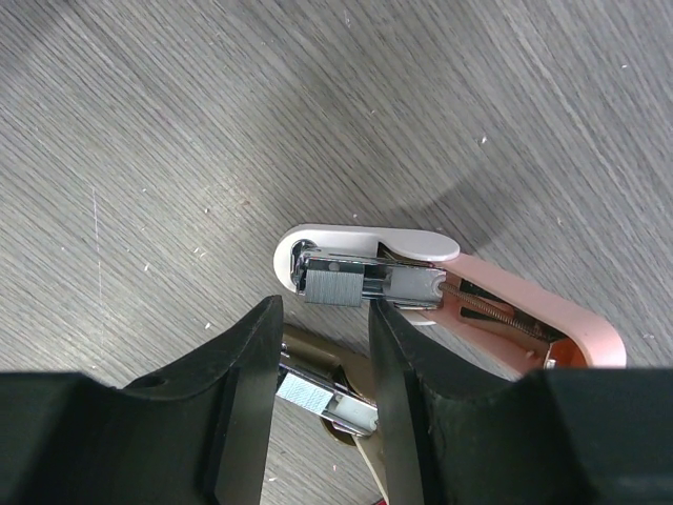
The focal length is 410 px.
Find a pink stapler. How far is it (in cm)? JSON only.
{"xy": [334, 265], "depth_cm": 14.8}
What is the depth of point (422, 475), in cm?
6.6
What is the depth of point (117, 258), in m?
0.164
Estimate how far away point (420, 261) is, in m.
0.145
